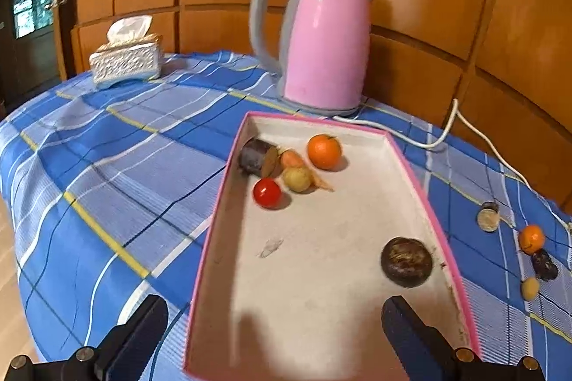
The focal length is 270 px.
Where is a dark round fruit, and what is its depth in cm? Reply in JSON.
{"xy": [406, 262], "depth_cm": 18.4}
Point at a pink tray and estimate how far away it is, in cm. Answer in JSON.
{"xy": [213, 229], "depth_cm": 18.7}
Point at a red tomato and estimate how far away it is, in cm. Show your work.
Position in the image: (268, 193)
Endpoints: (256, 183), (279, 205)
Size in the image = sqrt((279 - 256)^2 + (205 - 183)^2) = 32 px
Real size ≈ 2.7 cm
Depth = focal length * real size / size in the image = 270 * 2.7 / 32 = 22.8 cm
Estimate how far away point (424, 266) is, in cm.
18.1
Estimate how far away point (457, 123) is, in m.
0.438
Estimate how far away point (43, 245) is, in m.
0.210
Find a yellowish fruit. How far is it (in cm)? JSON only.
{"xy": [297, 179], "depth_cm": 24.7}
